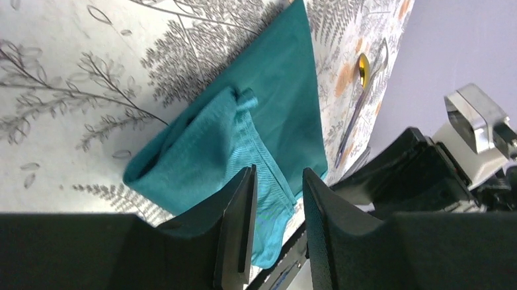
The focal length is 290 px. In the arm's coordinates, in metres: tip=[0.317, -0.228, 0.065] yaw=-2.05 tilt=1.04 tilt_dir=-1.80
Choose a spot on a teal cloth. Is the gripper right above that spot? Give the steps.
Teal cloth: at (217, 147)
Where the gripper would land: (216, 143)
Gap right in the picture ≈ 0.000 m
Gap up in the picture ≈ -0.003 m
Picture right, in the arm's axes = (cos(yaw), sin(yaw)) = (cos(-2.05), sin(-2.05)) = (-0.461, -0.887)
Picture up, in the arm's axes = (-sin(yaw), cos(yaw)) = (0.887, -0.461)
Move = gap right * picture right + gap up * picture up = 0.000 * (-0.461, -0.887) + (-0.003) * (0.887, -0.461) = (-0.003, 0.001) m
Goal = tip + move = (0.317, -0.228) + (-0.003, 0.001) = (0.314, -0.227) m
Length of the move = sqrt((-0.003)^2 + 0.001^2) = 0.003 m
Lined up (within 0.02 m)? 0.003 < 0.02, so yes
